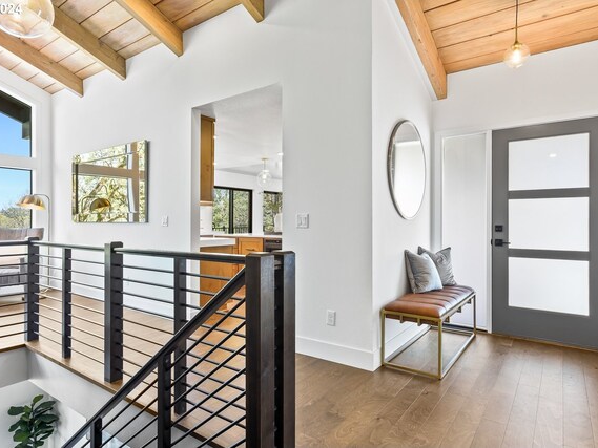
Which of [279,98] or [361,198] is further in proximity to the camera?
[279,98]

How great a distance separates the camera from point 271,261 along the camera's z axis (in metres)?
1.29

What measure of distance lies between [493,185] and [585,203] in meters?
0.77

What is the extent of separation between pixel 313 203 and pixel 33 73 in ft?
16.2

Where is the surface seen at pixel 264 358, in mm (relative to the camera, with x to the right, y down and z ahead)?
(-119, 465, 1240)

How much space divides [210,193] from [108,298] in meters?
1.99

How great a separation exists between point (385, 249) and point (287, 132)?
50.8 inches

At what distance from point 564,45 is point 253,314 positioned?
3.68 meters

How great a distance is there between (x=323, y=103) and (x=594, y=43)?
7.99ft

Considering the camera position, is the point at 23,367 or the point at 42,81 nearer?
the point at 23,367

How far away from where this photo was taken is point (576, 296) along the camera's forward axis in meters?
3.13

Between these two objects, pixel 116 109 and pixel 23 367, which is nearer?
pixel 23 367

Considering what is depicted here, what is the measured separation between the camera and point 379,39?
9.03 feet

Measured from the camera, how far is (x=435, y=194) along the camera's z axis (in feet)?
12.9

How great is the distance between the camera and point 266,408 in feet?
4.06

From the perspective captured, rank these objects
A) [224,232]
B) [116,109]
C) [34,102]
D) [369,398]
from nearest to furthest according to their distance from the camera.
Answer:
1. [369,398]
2. [116,109]
3. [34,102]
4. [224,232]

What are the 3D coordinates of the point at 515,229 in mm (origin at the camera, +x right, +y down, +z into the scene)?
(2126, 52, 3439)

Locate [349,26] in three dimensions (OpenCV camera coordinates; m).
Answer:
(0.39, -1.52, 2.74)

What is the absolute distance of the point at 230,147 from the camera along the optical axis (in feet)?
20.0

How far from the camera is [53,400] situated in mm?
4221

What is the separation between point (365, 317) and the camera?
2.67 metres

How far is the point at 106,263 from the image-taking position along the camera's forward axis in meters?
2.39

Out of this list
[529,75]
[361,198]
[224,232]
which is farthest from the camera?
[224,232]
